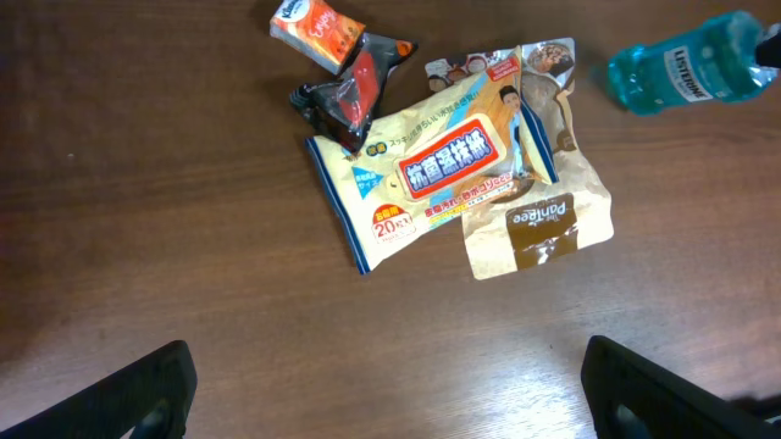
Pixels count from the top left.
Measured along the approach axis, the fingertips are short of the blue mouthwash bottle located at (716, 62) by 28.7 centimetres.
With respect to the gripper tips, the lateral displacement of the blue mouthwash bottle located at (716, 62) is 27.6 centimetres right.
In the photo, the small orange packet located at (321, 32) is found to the left of the gripper.
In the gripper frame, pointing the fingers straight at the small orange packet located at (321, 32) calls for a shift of 6.3 centimetres left and 6.8 centimetres up.
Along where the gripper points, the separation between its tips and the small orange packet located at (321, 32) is 32.7 centimetres.
